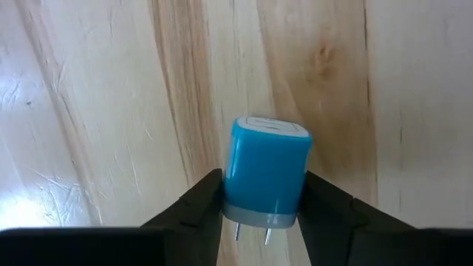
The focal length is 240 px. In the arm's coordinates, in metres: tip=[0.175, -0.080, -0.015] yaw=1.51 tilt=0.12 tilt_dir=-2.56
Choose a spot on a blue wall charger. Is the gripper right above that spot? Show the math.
Blue wall charger: pixel (267, 174)
Spot straight below the gripper: (260, 177)
Offset right in the picture ≈ 0.002 m
Offset up in the picture ≈ 0.014 m
Picture right, in the arm's axes = (cos(yaw), sin(yaw)) = (cos(1.51), sin(1.51)) = (0.061, 0.998)
Picture up, in the arm's axes = (-sin(yaw), cos(yaw)) = (-0.998, 0.061)
Move = offset right * picture right + offset up * picture up = 0.002 * (0.061, 0.998) + 0.014 * (-0.998, 0.061) = (-0.014, 0.003) m
New position = tip + move = (0.175, -0.080) + (-0.014, 0.003) = (0.161, -0.077) m
Distance to move = sqrt((-0.014)^2 + 0.003^2) = 0.014 m
Lined up (within 0.02 m)? 0.014 < 0.02, so yes
